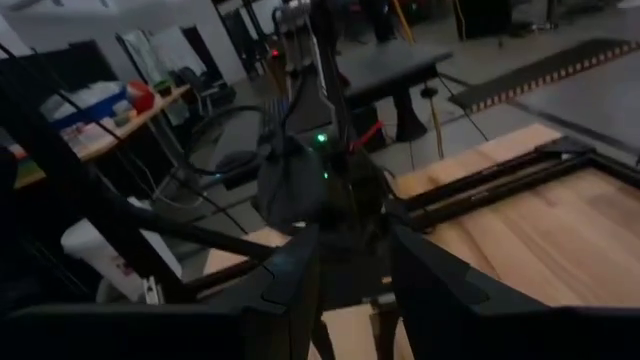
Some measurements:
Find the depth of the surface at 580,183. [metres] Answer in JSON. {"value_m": 0.50}
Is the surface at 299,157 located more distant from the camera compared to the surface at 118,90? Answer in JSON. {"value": false}
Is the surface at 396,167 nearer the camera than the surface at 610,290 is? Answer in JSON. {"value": false}
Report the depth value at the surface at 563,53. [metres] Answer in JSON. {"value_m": 3.06}
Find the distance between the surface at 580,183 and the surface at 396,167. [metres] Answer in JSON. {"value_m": 1.82}
